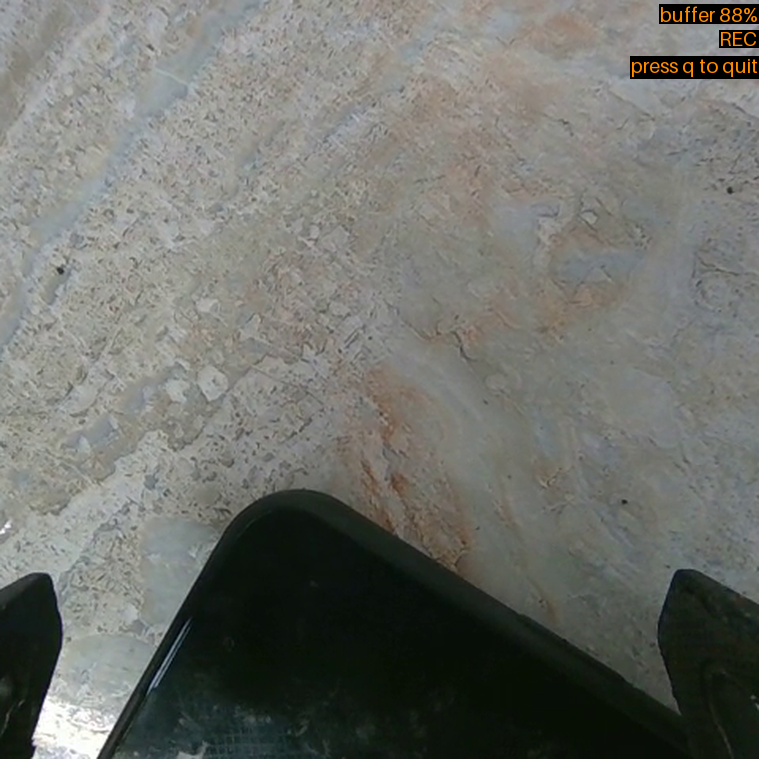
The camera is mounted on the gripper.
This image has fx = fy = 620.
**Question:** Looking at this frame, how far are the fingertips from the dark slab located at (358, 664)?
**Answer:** The gap from the gripper tips to the dark slab located at (358, 664) is around 11 millimetres.

